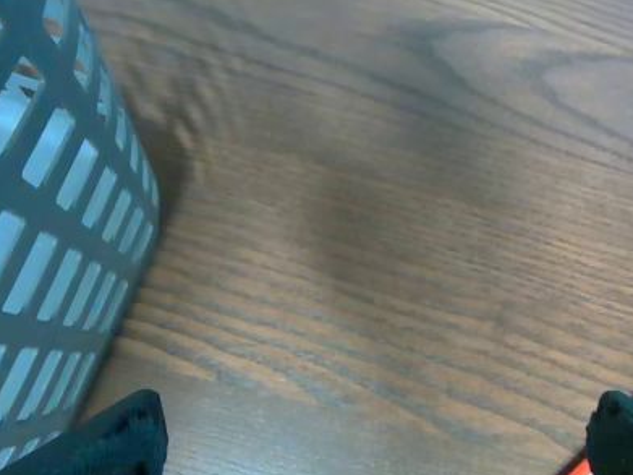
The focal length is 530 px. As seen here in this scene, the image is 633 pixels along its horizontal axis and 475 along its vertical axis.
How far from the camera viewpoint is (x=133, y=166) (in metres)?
0.24

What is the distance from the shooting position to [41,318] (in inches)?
7.72

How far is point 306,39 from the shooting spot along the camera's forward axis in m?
0.37

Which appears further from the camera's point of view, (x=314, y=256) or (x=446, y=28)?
(x=446, y=28)

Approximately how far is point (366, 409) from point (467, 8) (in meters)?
0.29

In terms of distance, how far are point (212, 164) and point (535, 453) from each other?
262mm

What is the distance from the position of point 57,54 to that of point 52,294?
0.09 m

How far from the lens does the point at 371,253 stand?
1.068 feet

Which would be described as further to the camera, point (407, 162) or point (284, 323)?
point (407, 162)

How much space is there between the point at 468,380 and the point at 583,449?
77mm

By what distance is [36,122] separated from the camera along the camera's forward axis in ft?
0.51

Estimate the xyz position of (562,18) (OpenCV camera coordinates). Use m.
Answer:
(0.185, -0.165, 0.373)

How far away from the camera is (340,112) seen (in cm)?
35.4

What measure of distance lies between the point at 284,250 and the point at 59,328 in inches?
5.56

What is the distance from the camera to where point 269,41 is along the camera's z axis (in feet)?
1.21

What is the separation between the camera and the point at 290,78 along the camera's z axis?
1.186ft

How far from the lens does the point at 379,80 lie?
0.36m

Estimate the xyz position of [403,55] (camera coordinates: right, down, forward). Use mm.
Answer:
(62, -128, 365)

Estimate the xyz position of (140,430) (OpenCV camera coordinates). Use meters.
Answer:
(-0.028, 0.031, 0.089)

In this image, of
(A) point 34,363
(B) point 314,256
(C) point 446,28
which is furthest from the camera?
(C) point 446,28

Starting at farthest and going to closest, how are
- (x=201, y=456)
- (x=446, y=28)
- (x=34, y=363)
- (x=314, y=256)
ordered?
(x=446, y=28)
(x=314, y=256)
(x=201, y=456)
(x=34, y=363)

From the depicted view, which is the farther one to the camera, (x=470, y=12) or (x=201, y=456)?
(x=470, y=12)

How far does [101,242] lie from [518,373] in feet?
0.77
